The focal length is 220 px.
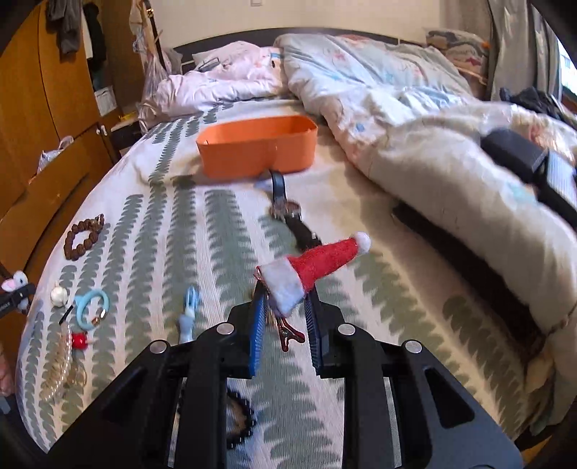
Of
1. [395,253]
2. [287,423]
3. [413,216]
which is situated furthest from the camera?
[413,216]

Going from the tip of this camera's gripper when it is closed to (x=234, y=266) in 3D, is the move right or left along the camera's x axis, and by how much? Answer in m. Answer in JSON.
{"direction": "left", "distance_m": 0.052}

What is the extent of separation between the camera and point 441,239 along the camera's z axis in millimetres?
234

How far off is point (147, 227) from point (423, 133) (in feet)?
1.448

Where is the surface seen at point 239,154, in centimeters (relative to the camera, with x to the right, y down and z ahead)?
(-6.9, -11.6, 31.7)

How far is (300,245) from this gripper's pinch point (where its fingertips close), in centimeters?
11.3

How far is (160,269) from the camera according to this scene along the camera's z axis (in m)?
0.233

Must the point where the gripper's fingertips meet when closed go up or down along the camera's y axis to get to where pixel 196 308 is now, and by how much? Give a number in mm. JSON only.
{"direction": "down", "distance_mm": 35}

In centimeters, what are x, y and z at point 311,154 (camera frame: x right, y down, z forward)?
(4.3, -12.5, 34.6)

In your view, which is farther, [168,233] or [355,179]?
[355,179]

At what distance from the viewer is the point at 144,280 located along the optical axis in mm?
226

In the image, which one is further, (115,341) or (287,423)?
(115,341)

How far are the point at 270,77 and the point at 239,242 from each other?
3.004 ft

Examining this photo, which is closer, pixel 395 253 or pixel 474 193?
pixel 474 193

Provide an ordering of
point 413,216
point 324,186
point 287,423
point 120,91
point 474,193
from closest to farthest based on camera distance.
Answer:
point 287,423, point 474,193, point 413,216, point 324,186, point 120,91

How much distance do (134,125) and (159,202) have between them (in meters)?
1.354

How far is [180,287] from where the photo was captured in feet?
0.676

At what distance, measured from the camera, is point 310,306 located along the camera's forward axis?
0.091 meters

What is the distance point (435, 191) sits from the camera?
0.204 metres

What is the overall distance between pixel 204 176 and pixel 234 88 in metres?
0.637

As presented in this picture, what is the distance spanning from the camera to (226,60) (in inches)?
36.30

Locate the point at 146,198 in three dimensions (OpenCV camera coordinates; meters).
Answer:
(-0.275, -0.065, 0.380)

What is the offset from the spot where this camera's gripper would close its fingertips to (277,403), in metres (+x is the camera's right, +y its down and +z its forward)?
(-0.007, 0.096, 0.005)

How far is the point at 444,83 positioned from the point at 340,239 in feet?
4.377

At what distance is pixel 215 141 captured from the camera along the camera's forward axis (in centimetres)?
41.4

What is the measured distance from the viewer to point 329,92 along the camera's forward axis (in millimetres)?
575

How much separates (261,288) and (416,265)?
0.196 meters
